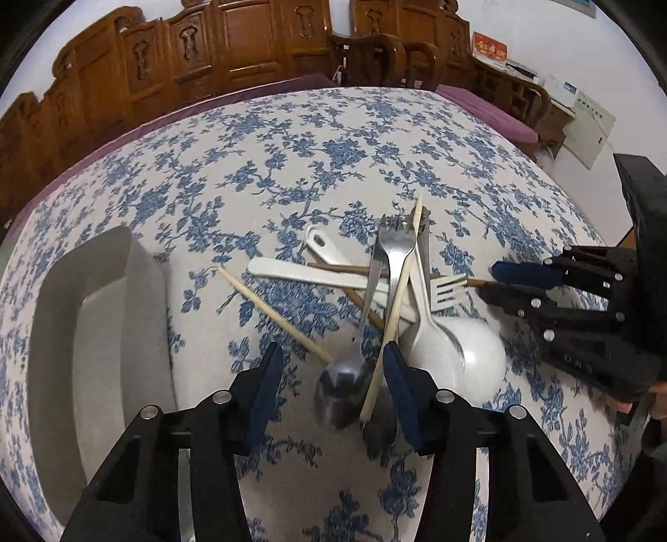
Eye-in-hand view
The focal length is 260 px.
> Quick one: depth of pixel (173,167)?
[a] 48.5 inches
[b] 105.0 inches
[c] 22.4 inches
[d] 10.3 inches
[d] 10.3 inches
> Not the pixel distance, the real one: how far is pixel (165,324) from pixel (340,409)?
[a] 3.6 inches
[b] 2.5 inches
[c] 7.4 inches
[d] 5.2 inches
[d] 5.2 inches
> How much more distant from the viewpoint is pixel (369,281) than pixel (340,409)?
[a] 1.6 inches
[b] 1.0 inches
[a] 1.6 inches
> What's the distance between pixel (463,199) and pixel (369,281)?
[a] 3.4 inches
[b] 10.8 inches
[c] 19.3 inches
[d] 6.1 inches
[d] 6.1 inches
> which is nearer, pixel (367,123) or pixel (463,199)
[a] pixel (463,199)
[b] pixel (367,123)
[a] pixel (463,199)
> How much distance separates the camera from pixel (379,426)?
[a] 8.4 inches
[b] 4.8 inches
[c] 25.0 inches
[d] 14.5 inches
[b] 4.8 inches
